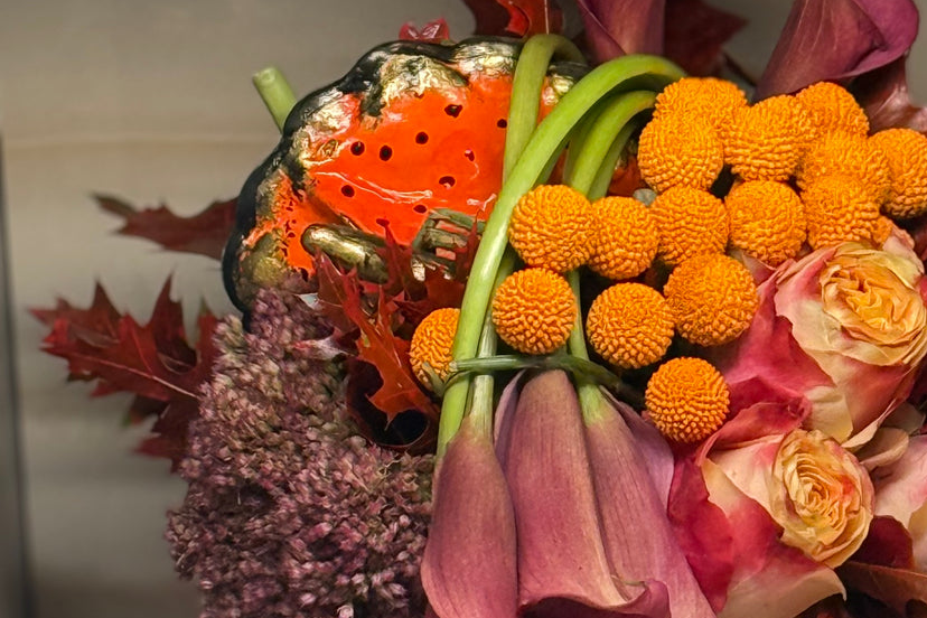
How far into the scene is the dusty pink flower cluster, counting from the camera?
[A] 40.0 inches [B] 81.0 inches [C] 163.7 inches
A
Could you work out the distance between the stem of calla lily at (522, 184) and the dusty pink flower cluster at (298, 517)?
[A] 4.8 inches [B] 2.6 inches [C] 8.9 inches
A
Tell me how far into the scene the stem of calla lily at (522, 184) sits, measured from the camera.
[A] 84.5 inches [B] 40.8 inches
B
